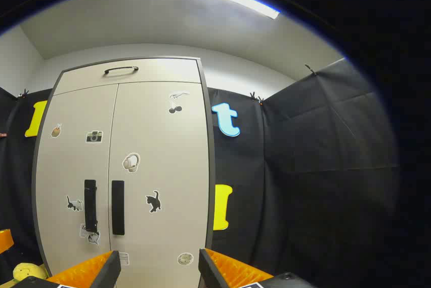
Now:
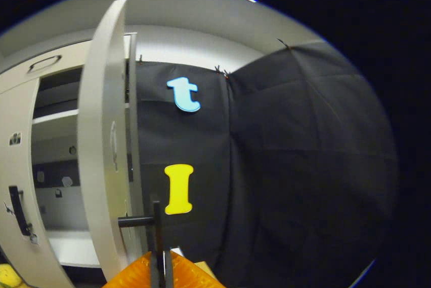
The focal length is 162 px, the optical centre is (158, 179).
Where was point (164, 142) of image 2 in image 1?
hidden
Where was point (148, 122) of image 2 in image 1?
hidden
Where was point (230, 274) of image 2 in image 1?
out of view
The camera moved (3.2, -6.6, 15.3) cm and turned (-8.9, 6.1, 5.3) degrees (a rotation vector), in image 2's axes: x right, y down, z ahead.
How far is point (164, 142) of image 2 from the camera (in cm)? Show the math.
Same point in image 1: hidden, so can't triangulate
Depth ≈ 81.9 cm
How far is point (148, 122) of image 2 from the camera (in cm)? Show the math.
Same point in image 1: hidden, so can't triangulate
Depth ≈ 79.5 cm
